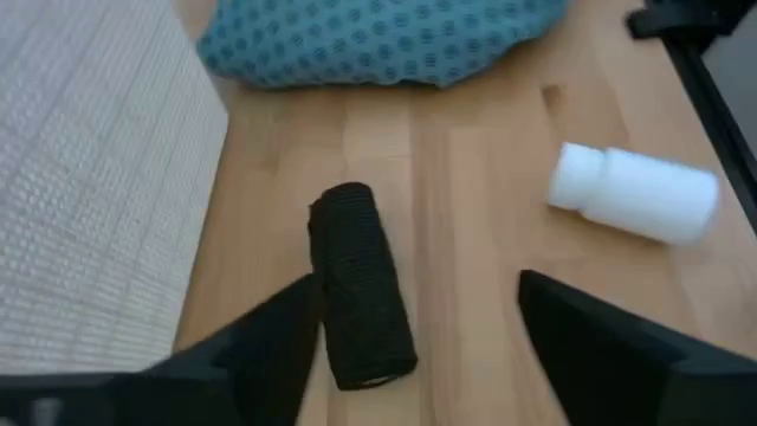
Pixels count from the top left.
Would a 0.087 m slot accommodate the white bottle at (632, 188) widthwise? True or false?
True.
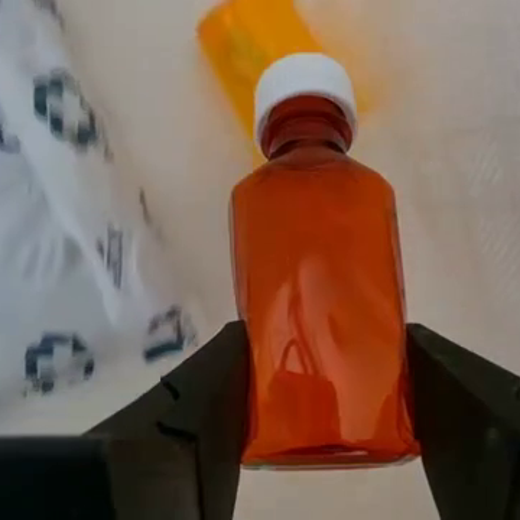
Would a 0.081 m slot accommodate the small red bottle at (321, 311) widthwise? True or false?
True.
